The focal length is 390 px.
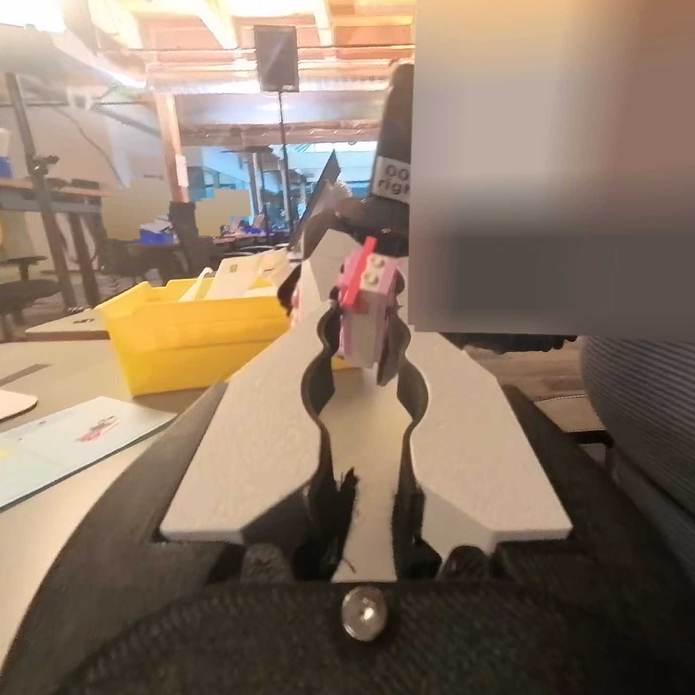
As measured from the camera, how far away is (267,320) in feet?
1.454

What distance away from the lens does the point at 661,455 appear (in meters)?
0.207

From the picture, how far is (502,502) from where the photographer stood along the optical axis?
0.066 m

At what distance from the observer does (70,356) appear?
0.608 m

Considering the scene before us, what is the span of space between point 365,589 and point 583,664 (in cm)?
2.7

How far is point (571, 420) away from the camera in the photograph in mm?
469

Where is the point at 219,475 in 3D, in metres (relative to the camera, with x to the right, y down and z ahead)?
(-0.023, 0.024, 0.074)

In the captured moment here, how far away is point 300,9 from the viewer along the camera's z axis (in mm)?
4967

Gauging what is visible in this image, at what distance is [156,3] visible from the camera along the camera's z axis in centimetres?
487.9

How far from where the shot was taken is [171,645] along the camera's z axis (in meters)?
0.048

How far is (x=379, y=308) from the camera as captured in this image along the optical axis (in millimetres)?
133

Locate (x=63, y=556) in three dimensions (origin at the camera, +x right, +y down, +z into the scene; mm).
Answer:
(-43, 32, 63)

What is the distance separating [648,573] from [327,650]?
0.158ft

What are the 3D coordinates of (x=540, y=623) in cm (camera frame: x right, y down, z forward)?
(2.5, 3.5, 4.8)

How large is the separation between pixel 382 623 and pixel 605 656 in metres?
0.027
